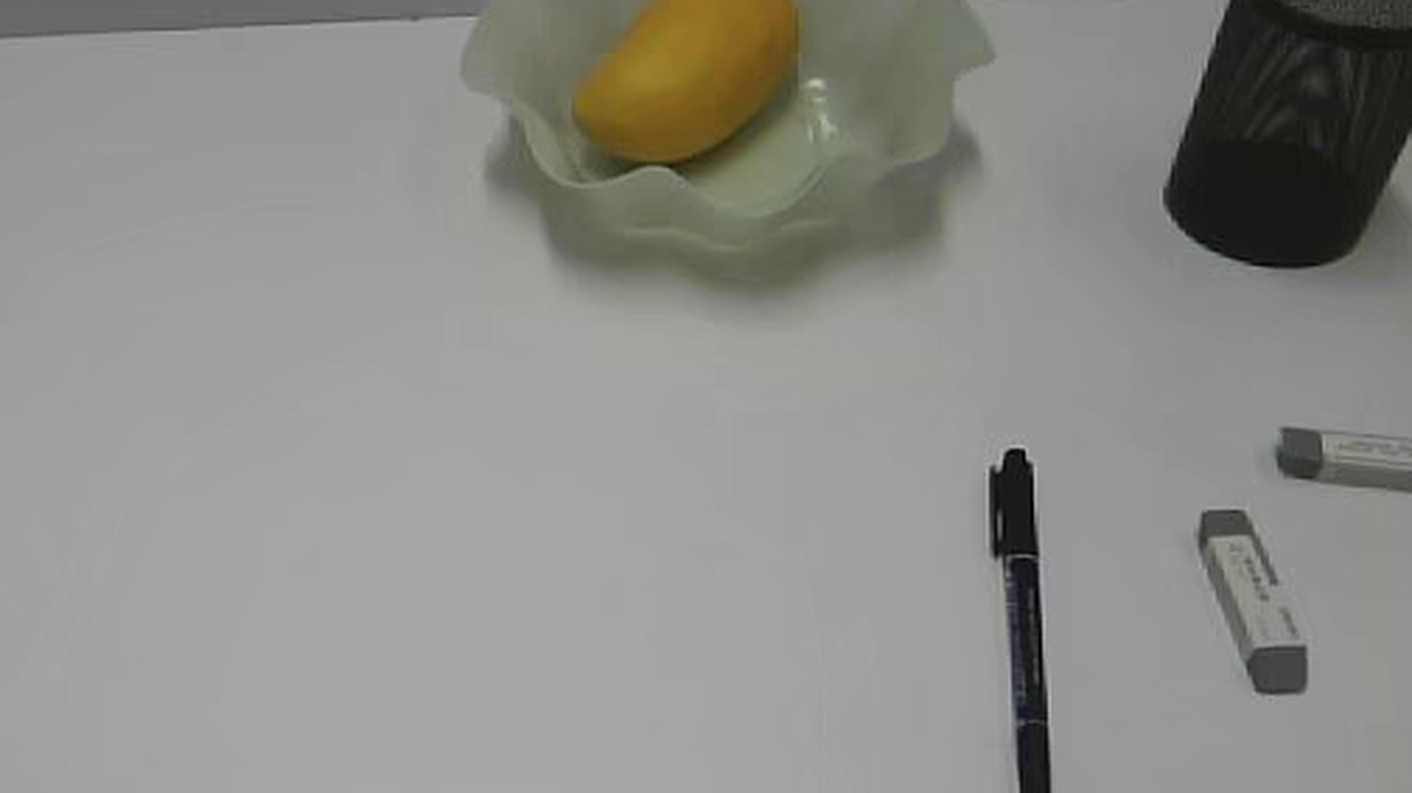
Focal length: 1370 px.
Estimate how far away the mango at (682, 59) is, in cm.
55.2
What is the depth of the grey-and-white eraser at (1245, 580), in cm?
45.9
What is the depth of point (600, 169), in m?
0.58
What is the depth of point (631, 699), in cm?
42.0
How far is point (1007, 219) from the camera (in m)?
0.57
